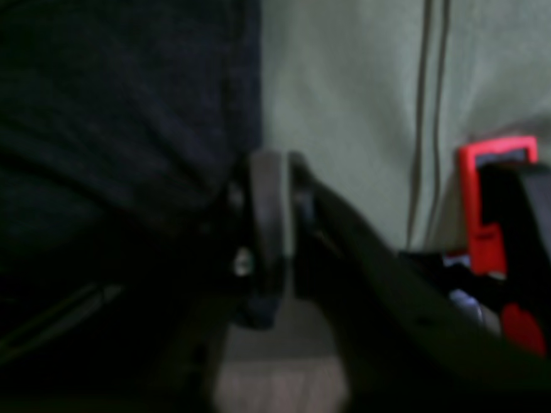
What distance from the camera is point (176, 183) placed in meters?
0.144

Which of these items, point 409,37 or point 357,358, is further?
point 409,37

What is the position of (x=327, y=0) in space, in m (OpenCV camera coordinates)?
(0.021, -0.084, 0.139)

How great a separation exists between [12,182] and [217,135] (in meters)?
0.086

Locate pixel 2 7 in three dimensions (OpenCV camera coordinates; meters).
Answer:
(-0.112, -0.082, 0.142)

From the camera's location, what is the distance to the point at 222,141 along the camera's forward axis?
14.6 cm

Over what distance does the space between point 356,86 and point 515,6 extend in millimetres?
72

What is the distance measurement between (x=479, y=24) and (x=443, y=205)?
0.075 m

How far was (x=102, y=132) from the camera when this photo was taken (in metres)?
0.147

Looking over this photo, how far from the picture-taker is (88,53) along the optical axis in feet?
0.471

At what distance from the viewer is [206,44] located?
0.142m

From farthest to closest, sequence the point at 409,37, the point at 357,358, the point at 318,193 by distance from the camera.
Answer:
the point at 409,37
the point at 318,193
the point at 357,358

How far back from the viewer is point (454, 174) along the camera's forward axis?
144 millimetres

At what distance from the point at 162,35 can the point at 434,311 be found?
0.143 metres

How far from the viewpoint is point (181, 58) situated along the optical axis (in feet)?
0.469

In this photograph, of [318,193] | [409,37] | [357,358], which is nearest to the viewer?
[357,358]

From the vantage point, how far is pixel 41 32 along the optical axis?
14.3cm

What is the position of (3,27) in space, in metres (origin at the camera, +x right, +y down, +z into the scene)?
(-0.112, -0.074, 0.143)

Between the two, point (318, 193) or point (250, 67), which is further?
point (250, 67)

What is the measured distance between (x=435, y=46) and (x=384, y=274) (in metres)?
0.116

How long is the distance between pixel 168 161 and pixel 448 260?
14.5 centimetres

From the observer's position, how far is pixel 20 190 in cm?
14.3
